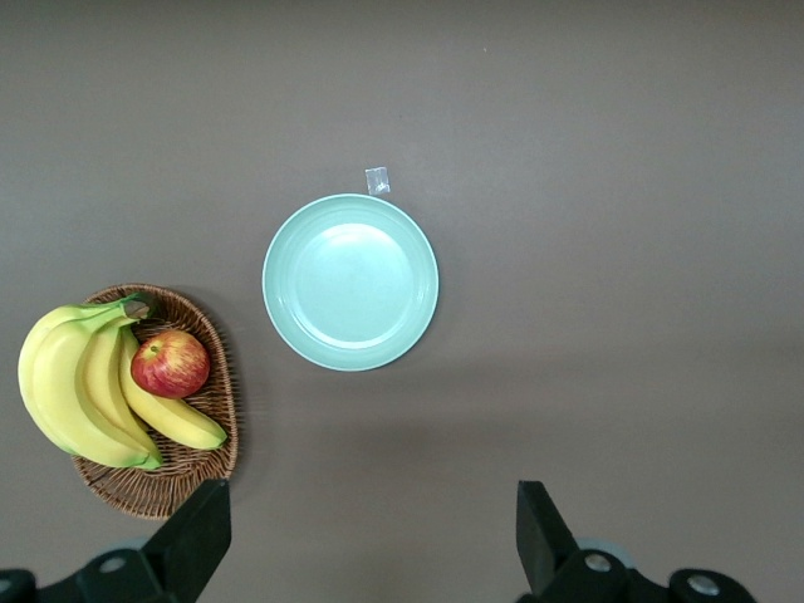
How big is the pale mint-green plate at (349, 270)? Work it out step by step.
True size ~ 19.8 cm
Opposite edges: (350, 194), (350, 369)
Apparent size = 369 - 194 = 175 px
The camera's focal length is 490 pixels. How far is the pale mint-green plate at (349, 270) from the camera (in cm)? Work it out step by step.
Distance = focal length * true size / apparent size = 490 * 19.8 / 175 = 55.4 cm
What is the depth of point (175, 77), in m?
0.558
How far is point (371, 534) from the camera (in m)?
0.594
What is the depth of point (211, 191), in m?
0.567
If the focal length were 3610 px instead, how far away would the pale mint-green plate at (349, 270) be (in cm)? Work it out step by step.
Distance = focal length * true size / apparent size = 3610 * 19.8 / 175 = 408.4 cm
